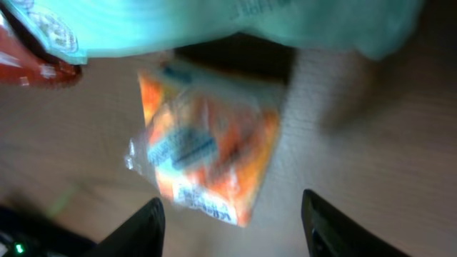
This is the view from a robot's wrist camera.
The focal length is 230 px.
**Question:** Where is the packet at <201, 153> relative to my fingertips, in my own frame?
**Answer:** About 1.0 centimetres to the left, 2.5 centimetres up and 0.6 centimetres forward.

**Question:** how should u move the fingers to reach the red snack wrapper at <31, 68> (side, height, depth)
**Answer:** Shift 8.8 centimetres to the left, 5.3 centimetres up and 3.2 centimetres forward.

